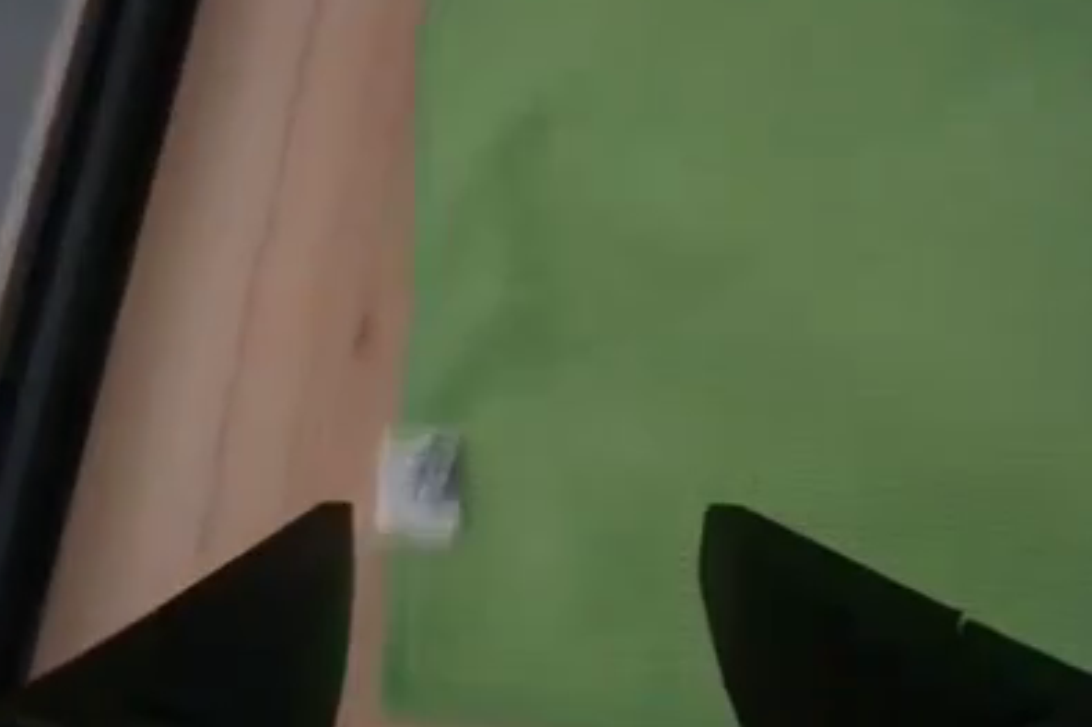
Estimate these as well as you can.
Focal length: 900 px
Looking at this picture, how long is the small white label? Tell me briefly.
Answer:
It's 26 millimetres long.
how wide would u say the small white label is
Tell me briefly.
Answer:
Roughly 17 millimetres.
